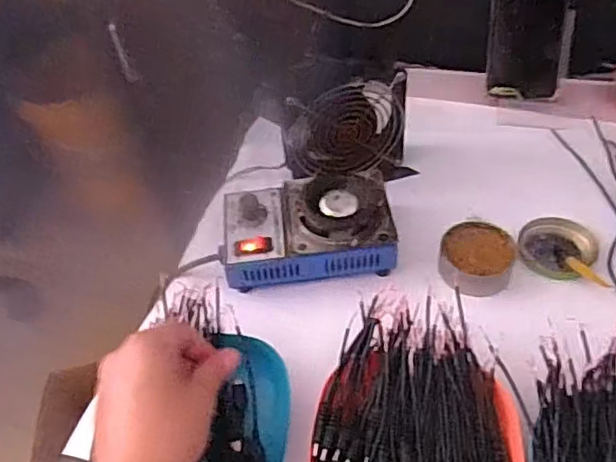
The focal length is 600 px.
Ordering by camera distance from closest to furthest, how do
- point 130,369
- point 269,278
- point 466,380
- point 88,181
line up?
point 130,369 → point 466,380 → point 269,278 → point 88,181

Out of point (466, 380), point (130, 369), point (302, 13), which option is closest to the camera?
point (130, 369)

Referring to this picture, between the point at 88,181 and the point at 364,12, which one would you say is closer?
the point at 364,12

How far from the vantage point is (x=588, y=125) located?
2.085 feet

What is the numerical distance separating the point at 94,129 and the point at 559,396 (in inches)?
40.41

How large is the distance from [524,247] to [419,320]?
0.511 ft

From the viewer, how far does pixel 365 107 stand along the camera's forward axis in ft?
1.90

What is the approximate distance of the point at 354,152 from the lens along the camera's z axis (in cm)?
59.6

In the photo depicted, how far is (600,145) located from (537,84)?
0.10m

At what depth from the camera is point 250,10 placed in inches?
28.58

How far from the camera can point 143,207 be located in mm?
1289

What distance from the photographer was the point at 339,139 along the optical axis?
0.58 m

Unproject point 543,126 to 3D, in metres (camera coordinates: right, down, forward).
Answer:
(0.255, -0.113, 0.647)

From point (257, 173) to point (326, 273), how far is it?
0.17 meters

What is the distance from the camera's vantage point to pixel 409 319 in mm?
450

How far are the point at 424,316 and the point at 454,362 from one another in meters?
0.04

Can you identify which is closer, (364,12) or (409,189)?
(409,189)

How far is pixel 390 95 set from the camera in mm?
579

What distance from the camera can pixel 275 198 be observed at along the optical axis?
555mm

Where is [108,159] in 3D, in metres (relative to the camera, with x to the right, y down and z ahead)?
(-0.408, -0.146, 1.225)

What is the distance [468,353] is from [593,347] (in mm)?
88

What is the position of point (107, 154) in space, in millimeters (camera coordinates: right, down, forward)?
(-408, -157, 1219)
